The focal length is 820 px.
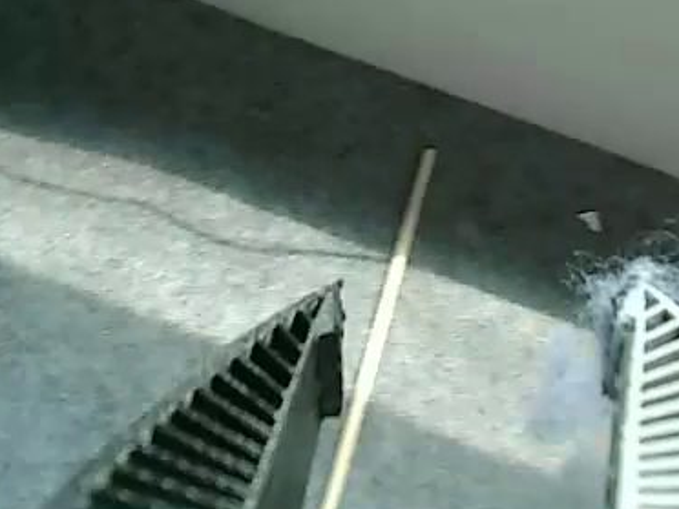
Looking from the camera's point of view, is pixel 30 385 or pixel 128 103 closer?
pixel 30 385

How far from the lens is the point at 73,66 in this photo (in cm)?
38.7

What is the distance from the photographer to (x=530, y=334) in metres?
0.370

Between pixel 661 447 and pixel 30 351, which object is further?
pixel 30 351

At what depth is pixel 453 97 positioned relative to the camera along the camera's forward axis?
1.372ft

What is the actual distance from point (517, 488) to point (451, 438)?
33mm

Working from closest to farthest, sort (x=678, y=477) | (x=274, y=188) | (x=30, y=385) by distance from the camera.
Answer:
(x=678, y=477) < (x=30, y=385) < (x=274, y=188)

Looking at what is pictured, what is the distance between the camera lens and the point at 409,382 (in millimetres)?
351

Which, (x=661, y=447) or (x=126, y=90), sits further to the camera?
(x=126, y=90)

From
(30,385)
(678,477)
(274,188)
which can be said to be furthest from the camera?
(274,188)

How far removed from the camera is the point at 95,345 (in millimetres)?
337

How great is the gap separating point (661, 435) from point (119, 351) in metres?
0.274

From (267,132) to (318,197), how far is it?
4.1 centimetres

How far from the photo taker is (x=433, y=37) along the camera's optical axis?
0.388 metres

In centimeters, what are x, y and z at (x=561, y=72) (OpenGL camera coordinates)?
(10.6, 8.7, -38.1)

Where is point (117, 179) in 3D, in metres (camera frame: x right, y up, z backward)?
(-0.097, 0.033, -0.368)

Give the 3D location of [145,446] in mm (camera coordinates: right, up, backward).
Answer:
(-22, -21, -97)

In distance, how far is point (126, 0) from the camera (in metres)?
0.408

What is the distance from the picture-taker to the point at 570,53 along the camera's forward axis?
370mm

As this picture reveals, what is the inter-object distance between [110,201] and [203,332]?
0.072m

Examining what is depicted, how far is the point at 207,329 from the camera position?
347 mm

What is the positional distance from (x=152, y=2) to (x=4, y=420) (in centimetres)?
20.9

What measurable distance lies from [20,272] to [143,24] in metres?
0.137
